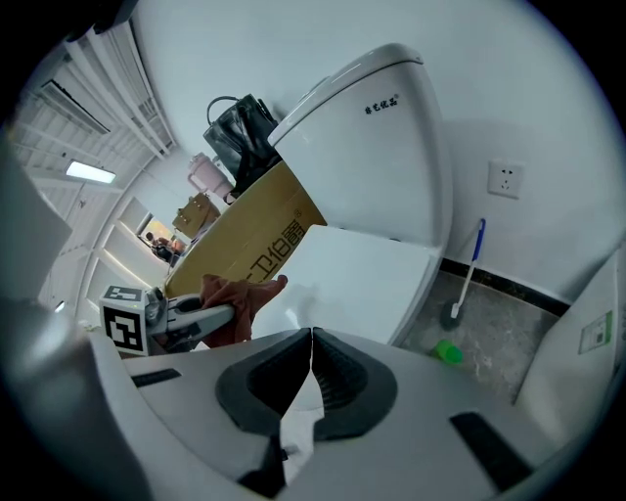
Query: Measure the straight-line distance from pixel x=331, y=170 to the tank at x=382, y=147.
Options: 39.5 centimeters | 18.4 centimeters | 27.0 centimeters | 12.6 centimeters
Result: 12.6 centimeters
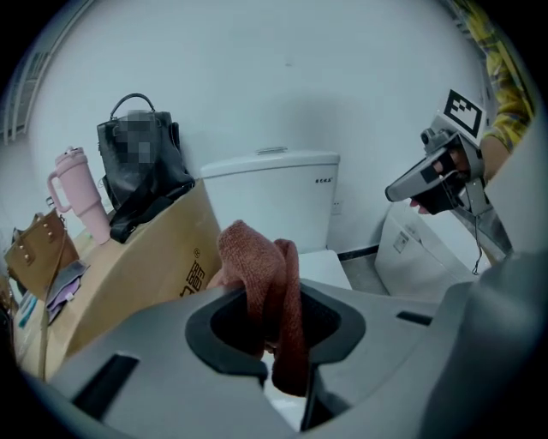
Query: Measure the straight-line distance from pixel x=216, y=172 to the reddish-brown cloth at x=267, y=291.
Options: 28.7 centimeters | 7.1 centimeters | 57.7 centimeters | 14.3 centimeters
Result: 28.7 centimeters
